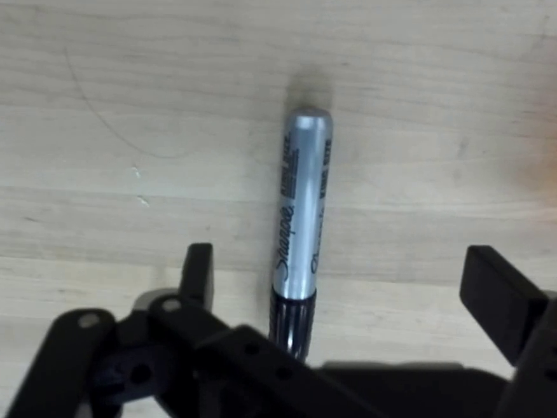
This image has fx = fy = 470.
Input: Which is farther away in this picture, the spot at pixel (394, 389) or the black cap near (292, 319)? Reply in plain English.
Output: Probably the black cap near (292, 319).
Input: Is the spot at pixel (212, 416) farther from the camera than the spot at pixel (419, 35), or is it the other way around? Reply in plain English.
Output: That's the spot at pixel (419, 35).
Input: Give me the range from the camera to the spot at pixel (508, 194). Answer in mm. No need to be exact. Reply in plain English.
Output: Around 228 millimetres.
